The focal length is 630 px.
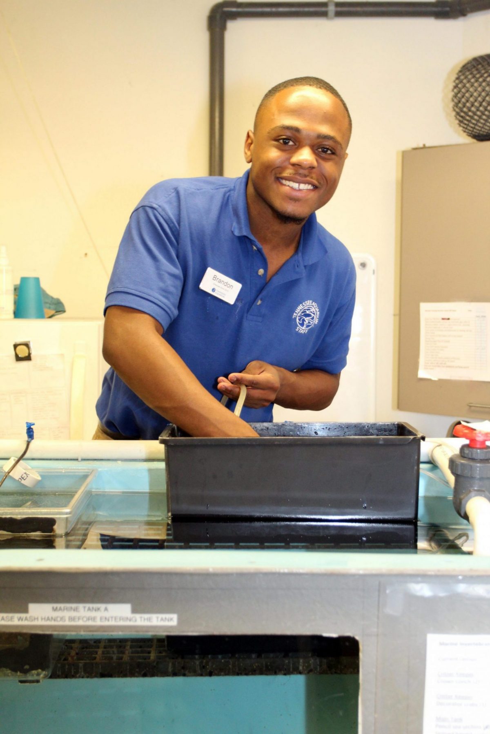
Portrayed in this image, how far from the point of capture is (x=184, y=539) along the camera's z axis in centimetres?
77

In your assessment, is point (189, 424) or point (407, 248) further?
point (407, 248)

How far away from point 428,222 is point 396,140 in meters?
0.53

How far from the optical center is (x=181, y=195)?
1370mm

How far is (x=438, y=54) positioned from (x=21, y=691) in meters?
2.77

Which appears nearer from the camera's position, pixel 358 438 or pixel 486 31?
pixel 358 438

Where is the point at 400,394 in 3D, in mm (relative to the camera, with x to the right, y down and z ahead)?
(633, 114, 2561)

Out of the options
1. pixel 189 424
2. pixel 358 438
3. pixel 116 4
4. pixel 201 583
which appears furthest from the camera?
pixel 116 4

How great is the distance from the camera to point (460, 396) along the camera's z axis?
2404mm

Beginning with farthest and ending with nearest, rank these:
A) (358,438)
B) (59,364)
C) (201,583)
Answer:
(59,364) > (358,438) > (201,583)

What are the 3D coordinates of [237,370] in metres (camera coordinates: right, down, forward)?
(-0.02, 0.01, 1.47)

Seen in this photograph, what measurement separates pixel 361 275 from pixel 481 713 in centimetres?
193

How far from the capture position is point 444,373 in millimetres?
2439

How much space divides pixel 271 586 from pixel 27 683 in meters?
0.43

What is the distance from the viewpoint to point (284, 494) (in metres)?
0.80

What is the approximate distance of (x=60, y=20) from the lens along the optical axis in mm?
2592

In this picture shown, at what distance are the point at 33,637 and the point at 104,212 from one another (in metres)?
2.28

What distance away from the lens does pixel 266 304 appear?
4.72ft

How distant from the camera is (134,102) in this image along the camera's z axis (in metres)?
2.65

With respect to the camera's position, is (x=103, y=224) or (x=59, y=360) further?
(x=103, y=224)

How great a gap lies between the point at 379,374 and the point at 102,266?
1.30m

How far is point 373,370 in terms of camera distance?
2.43 m

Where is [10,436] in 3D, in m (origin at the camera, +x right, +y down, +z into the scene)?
(-0.80, 0.24, 2.15)
